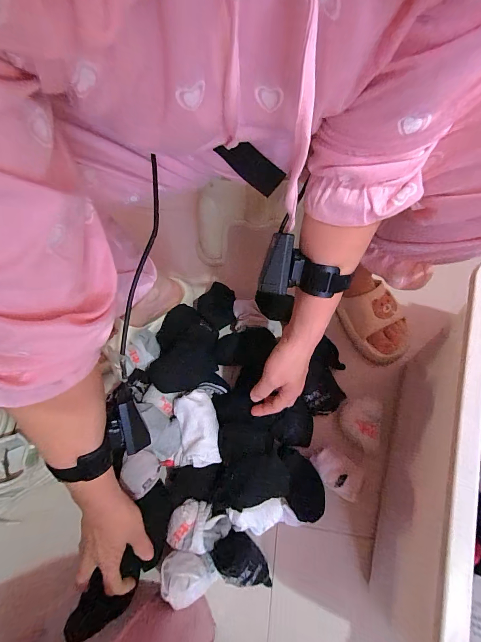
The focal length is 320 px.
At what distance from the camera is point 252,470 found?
47.1 centimetres

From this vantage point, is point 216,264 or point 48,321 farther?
point 216,264

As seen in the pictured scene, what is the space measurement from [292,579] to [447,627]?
28.6 centimetres

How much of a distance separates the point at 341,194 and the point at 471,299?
18.3cm

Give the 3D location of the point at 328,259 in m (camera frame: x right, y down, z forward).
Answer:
(0.095, -0.067, 0.341)

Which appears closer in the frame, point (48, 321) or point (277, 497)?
point (48, 321)

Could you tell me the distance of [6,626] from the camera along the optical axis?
0.520m

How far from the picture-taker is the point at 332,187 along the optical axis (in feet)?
0.996

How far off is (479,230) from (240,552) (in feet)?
1.584

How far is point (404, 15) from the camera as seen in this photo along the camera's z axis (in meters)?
0.163

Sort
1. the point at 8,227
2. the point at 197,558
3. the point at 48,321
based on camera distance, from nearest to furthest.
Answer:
the point at 8,227
the point at 48,321
the point at 197,558

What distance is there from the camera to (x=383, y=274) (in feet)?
1.519

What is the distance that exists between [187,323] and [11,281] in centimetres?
41.6

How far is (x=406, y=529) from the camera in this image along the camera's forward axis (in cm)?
37.2

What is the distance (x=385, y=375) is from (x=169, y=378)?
1.230 feet

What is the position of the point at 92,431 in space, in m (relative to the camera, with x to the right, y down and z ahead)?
(-0.148, 0.110, 0.316)

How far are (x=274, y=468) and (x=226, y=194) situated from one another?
0.459 metres

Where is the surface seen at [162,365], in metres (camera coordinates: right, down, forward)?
(-0.139, 0.080, 0.566)

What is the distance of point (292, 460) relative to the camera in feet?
1.576

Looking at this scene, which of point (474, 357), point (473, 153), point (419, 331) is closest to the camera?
point (473, 153)

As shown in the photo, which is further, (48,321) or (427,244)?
(427,244)

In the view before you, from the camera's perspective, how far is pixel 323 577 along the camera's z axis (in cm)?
45.2

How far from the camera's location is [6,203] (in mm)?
173
